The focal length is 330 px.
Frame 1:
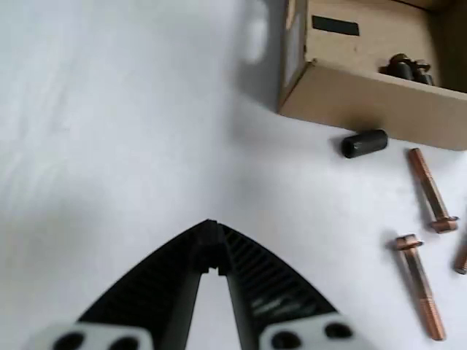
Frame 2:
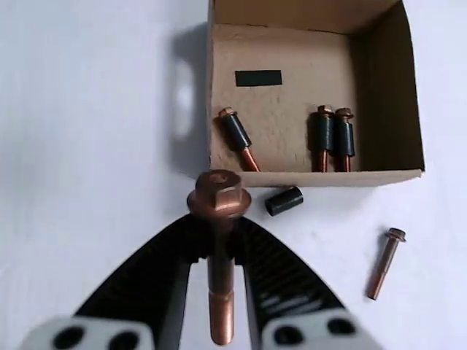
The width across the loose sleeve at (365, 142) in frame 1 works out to 1.9 cm.
